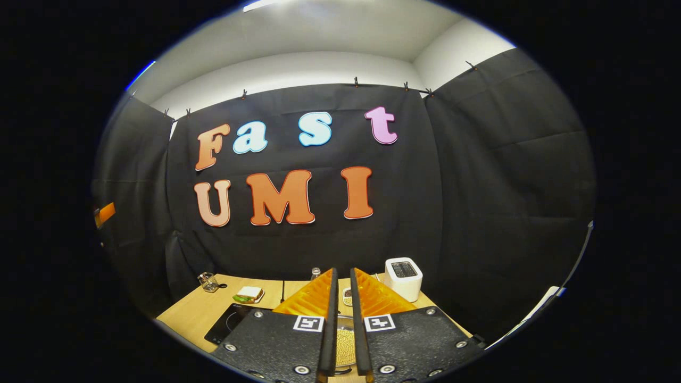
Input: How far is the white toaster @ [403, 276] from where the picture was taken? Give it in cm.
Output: 48.6
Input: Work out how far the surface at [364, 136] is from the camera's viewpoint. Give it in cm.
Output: 88.3
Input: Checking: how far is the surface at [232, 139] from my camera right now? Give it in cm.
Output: 75.9
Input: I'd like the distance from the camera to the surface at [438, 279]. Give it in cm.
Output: 82.8
